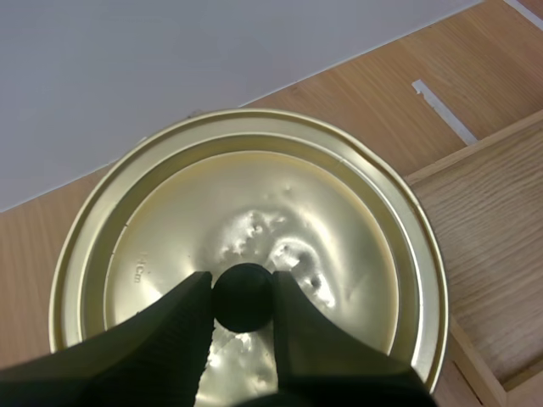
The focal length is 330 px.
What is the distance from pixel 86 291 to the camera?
0.468ft

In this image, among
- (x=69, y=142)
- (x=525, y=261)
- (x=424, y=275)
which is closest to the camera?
(x=424, y=275)

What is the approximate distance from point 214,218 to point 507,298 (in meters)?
0.22

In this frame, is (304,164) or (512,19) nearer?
(304,164)

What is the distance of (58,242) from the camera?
0.918 ft

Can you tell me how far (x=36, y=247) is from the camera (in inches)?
10.97

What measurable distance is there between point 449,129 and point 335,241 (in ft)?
0.73

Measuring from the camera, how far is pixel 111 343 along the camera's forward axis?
69mm

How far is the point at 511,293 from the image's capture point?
238 millimetres

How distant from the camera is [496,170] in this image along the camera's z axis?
27.8 cm

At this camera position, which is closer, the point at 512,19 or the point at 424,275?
the point at 424,275

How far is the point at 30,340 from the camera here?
0.25 metres

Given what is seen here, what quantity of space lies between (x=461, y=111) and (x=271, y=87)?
0.18m

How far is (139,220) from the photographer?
15.4 centimetres

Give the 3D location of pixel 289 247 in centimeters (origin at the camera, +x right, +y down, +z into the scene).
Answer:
(0.5, 2.0, 15.1)

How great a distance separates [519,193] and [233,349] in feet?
0.87

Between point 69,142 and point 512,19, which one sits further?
point 512,19

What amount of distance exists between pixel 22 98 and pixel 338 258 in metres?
0.27

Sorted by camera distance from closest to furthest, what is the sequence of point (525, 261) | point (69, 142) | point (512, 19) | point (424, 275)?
point (424, 275) → point (525, 261) → point (69, 142) → point (512, 19)

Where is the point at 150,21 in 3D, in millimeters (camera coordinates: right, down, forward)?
(-96, -137, 246)

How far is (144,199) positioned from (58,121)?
176 millimetres

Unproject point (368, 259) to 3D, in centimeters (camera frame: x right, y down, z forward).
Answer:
(4.1, 2.6, 14.9)

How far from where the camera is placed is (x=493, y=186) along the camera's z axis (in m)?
0.27
